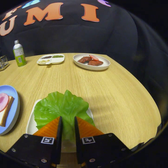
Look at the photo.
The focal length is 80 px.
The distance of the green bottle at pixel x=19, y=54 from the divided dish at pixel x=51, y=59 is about 21 cm.
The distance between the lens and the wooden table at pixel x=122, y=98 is 23 cm.
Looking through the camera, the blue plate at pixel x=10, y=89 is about 16 cm away.
